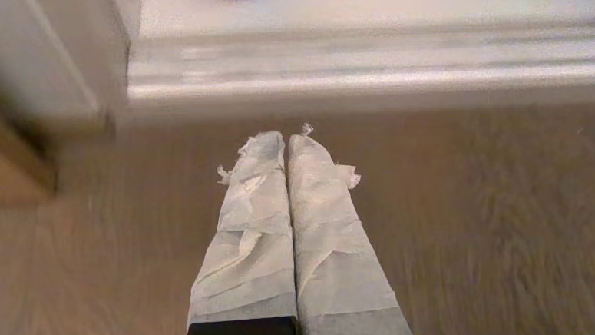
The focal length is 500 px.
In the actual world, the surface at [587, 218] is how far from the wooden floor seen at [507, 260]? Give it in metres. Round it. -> Approx. 0.14 m
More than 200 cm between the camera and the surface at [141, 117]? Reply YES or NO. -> NO
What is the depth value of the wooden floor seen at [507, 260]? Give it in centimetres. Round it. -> Approx. 74 cm
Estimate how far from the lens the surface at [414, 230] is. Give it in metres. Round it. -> Approx. 0.74 m
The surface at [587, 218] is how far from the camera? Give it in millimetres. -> Approx. 773 mm
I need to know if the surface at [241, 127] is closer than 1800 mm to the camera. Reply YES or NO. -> YES
